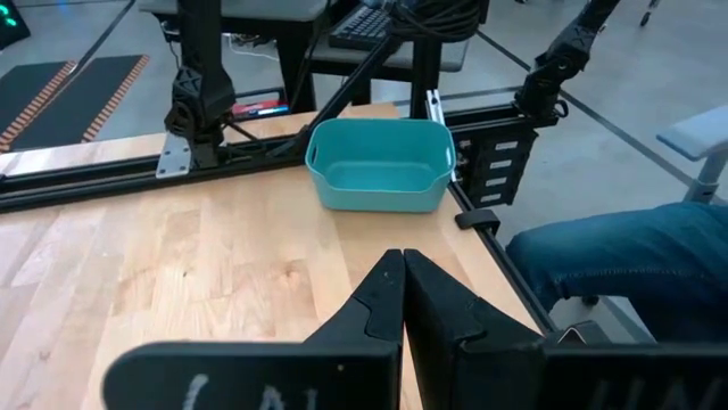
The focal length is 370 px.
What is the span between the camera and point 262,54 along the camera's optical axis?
3.115m

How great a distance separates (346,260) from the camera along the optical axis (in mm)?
475

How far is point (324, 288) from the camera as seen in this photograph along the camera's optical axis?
1.451 feet

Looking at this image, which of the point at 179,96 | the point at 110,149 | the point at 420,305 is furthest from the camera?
the point at 110,149

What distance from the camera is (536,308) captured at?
42.0 cm

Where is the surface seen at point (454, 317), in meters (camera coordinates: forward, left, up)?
(0.067, -0.016, -0.020)

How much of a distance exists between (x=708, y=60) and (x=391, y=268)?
419.1cm

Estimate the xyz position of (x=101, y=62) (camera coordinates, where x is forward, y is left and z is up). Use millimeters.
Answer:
(3143, 2286, 1264)

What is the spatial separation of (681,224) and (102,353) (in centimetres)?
93.9

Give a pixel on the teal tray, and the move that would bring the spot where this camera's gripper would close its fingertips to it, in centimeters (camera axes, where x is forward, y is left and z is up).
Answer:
(381,171), offset (48.7, -1.4, 7.9)

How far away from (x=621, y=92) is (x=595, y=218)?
96.33 inches

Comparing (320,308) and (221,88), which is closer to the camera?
(320,308)

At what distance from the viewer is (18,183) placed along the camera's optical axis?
0.571 metres

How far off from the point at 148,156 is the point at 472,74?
2.736 metres

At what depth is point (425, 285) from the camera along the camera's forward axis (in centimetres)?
8.2

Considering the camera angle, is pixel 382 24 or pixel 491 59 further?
pixel 491 59

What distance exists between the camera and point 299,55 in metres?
0.843

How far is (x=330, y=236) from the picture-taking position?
0.506m
